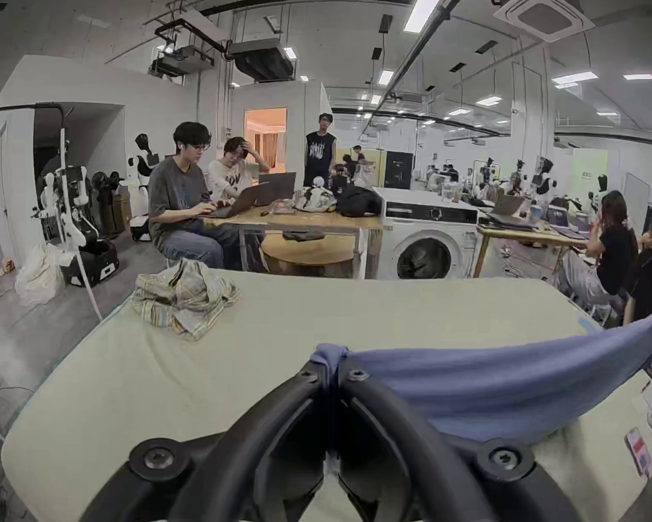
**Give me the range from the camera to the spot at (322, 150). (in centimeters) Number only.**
309.7

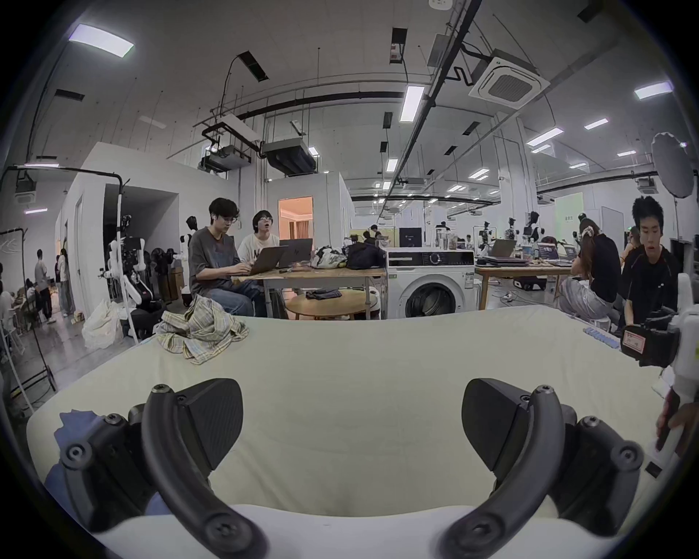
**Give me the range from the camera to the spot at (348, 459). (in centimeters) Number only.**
24.8

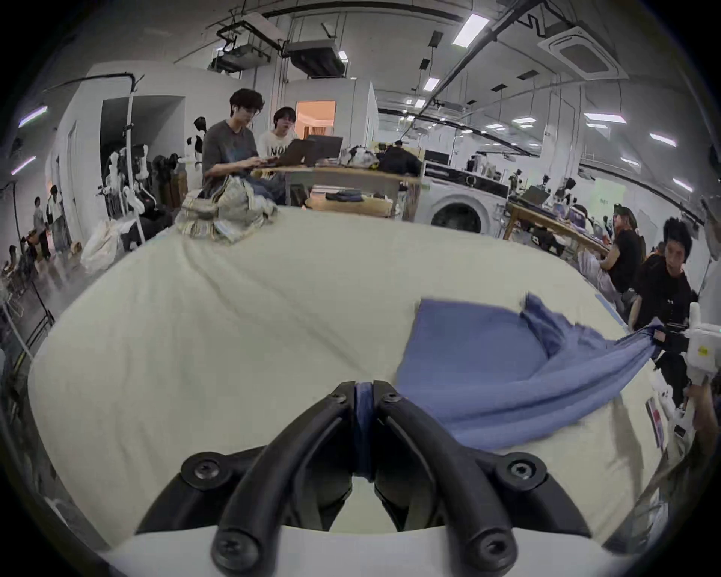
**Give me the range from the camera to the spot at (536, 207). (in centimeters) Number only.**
108.4

